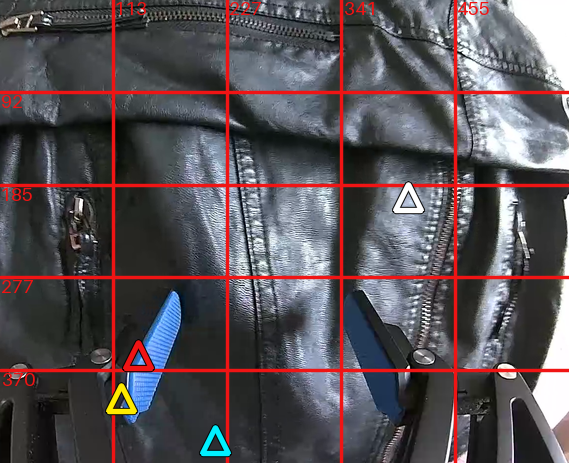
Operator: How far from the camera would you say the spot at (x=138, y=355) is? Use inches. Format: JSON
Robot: {"estimate_in": 3.0}
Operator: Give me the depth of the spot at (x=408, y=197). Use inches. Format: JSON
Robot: {"estimate_in": 5.3}
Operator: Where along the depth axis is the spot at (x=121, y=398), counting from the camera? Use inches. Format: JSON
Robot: {"estimate_in": 2.4}
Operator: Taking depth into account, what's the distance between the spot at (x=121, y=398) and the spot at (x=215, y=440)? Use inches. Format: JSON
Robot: {"estimate_in": 3.7}
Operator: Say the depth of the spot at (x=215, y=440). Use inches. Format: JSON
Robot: {"estimate_in": 5.1}
